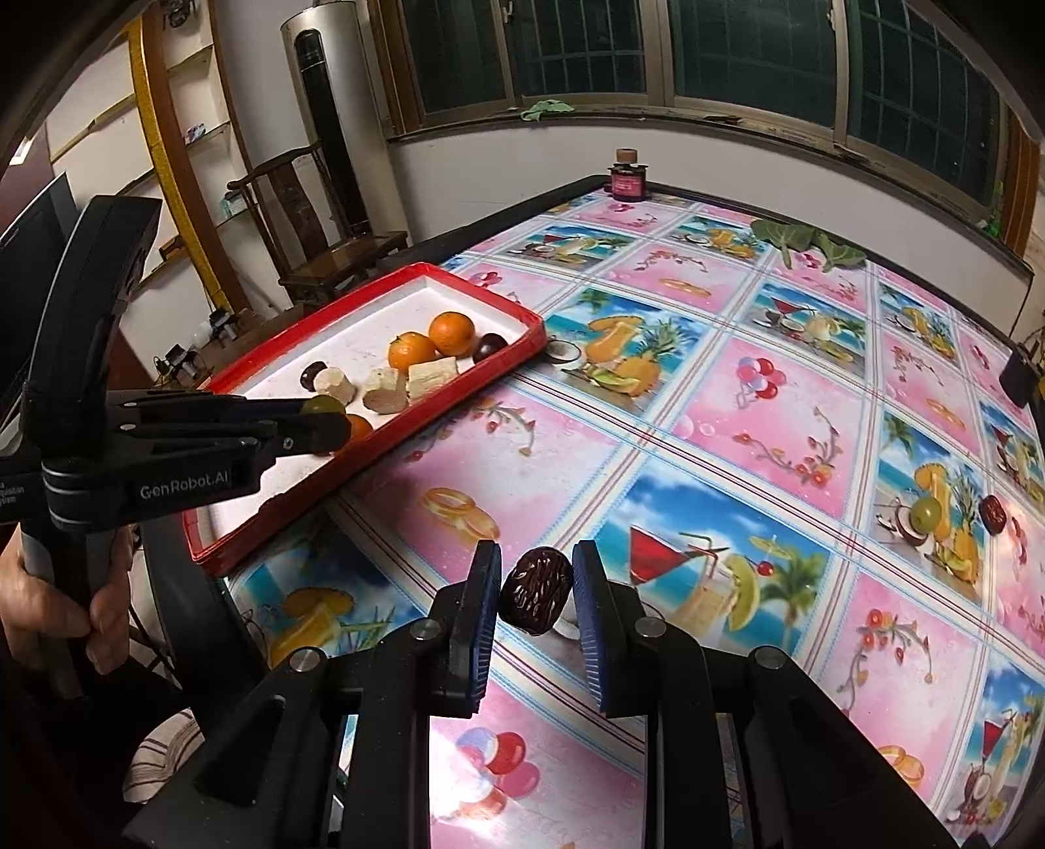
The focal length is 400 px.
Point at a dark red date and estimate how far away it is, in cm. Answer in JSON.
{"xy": [536, 591], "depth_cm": 11.1}
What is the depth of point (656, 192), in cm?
57.9
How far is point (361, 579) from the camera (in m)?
0.200
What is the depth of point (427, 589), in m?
0.194
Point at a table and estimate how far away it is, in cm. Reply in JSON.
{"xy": [750, 418], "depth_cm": 24.2}
